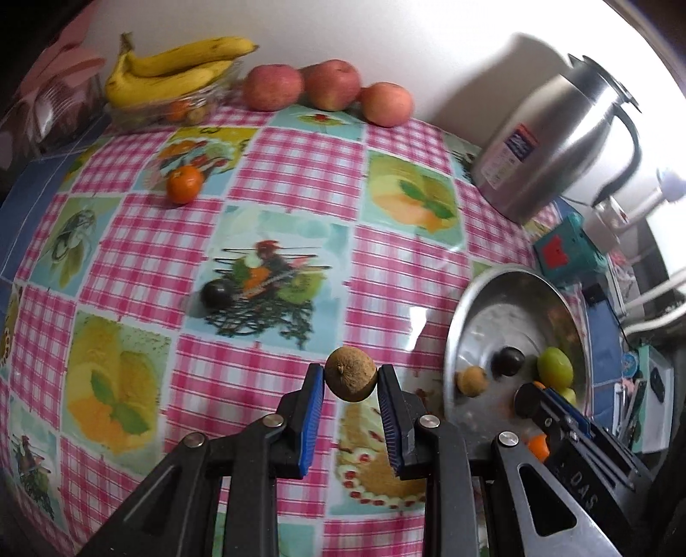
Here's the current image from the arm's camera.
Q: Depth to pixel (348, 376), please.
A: 11.3 cm
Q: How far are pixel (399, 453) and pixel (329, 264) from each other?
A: 16.6 cm
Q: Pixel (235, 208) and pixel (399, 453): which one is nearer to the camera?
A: Pixel (399, 453)
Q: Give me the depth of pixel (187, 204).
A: 20.1 cm
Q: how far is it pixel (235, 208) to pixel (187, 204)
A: 5.0 cm
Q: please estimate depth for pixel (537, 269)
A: 28.5 cm
